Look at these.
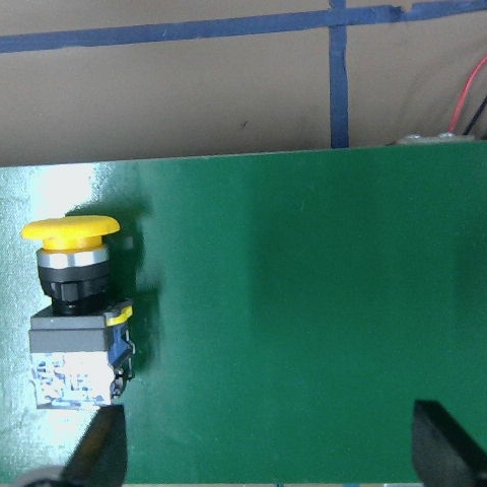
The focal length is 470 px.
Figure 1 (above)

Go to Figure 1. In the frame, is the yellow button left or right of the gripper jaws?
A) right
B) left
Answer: B)
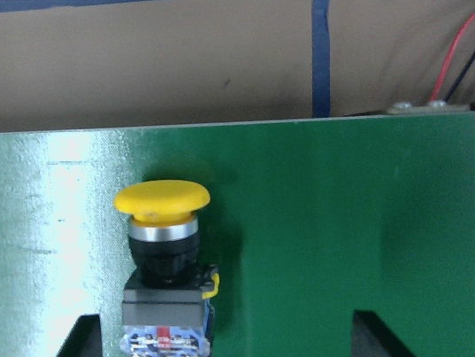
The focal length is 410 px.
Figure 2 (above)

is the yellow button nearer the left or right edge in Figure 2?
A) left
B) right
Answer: A)
